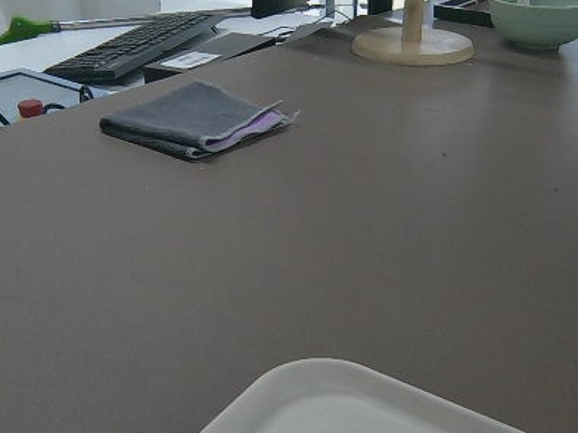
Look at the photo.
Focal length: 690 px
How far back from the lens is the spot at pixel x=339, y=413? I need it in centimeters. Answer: Approx. 28.8 centimeters
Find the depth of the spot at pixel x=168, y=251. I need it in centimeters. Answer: Approx. 41.9 centimeters
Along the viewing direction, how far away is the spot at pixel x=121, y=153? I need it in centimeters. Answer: Approx. 56.1 centimeters
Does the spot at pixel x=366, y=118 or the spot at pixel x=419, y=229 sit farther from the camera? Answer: The spot at pixel x=366, y=118
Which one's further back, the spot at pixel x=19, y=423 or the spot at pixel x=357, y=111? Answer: The spot at pixel x=357, y=111
